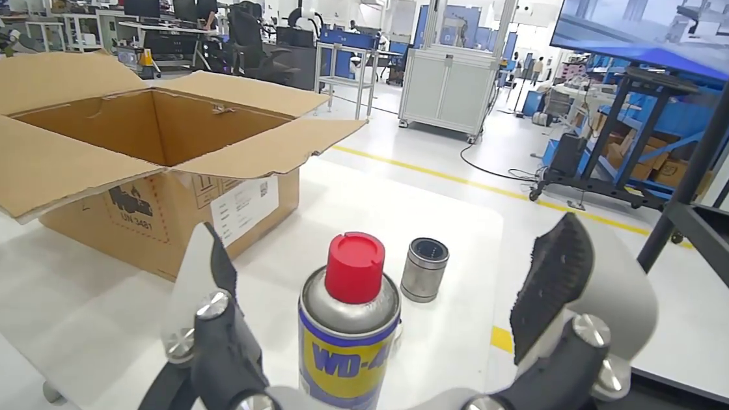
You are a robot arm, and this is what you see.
Which one is closer up, the cylinder at pixel <434, 258> or the box at pixel <118, 160>?
The box

In the real world, how wide is the cylinder at pixel <434, 258>? [inches] A rough figure will do.
Roughly 2 inches

I need the length of the cylinder at pixel <434, 258>. [inches] A rough figure will do.
Roughly 3 inches

What's the distance between the spray can at pixel <350, 303> and the cylinder at pixel <434, 258>? [inches] A rough figure will do.
Roughly 8 inches

Before the grasp: does the red cap at pixel <356, 255> fit within a 2 inches grip aperture? (Y/N)
Y

